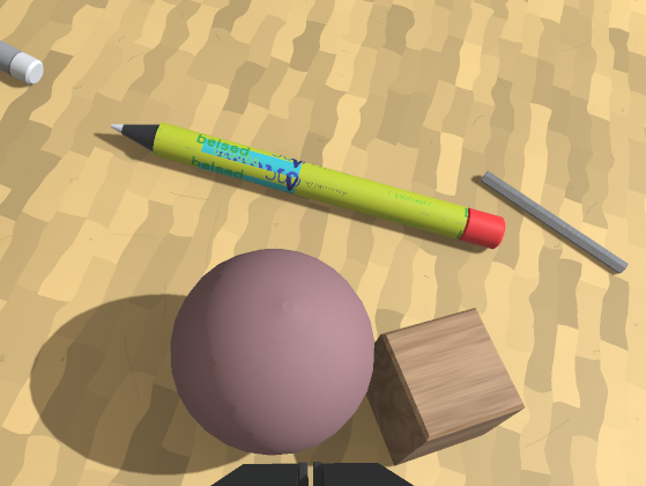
Depth estimate for the surface at x=297, y=399, please. Say it as you would aloud.

Sixteen centimetres

Could you estimate how far the ball at x=272, y=352 is from the camera? Say it as you would aloud.

Sixteen centimetres

Let me know the depth of the surface at x=645, y=378. Say it as you would aloud.

Twenty-four centimetres

depth of the marker at x=317, y=183
Say it as you would aloud.

Twenty-four centimetres

